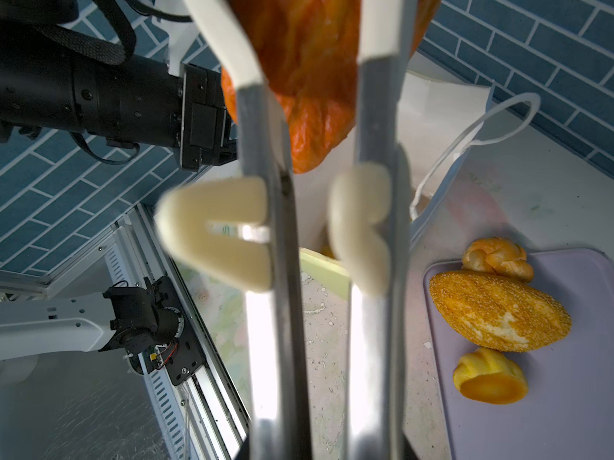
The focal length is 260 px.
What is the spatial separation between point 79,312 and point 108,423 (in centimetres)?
29.8

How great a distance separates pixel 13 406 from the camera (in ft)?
1.858

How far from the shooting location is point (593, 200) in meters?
0.403

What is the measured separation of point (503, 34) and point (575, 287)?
1.377 ft

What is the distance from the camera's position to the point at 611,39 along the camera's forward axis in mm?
340

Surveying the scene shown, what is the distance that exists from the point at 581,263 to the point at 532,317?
16.5 cm

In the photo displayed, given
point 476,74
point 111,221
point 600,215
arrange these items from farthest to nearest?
point 111,221, point 476,74, point 600,215

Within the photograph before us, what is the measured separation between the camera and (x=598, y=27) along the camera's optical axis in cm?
34.6

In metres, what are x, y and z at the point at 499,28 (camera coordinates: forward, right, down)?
(0.455, 0.343, -0.333)

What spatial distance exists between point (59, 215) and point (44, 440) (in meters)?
0.416

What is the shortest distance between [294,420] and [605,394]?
51.2 centimetres

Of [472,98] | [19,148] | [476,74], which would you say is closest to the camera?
[472,98]

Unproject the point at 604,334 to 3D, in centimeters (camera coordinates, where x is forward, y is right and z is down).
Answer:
(34.0, 42.6, 13.8)

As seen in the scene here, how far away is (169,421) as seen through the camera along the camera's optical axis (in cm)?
46.8

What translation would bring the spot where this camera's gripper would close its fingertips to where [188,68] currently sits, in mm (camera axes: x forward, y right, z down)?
(83, -79, -151)

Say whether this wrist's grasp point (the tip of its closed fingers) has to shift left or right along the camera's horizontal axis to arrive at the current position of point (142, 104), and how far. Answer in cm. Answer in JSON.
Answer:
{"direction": "left", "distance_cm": 10.3}

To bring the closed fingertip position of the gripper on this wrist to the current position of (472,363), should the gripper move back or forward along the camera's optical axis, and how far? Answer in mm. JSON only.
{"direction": "forward", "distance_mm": 234}

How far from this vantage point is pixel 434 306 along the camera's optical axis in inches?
16.18

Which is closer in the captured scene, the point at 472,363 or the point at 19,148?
the point at 472,363

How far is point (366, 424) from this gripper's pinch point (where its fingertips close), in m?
0.043

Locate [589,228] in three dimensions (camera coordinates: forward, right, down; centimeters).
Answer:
(39.1, 45.5, -0.3)

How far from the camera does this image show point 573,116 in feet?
1.384

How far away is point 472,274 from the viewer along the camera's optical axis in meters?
0.351

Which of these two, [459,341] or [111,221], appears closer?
[459,341]

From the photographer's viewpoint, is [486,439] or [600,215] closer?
[486,439]

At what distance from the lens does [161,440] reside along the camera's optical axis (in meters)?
0.460

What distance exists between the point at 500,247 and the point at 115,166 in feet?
2.394
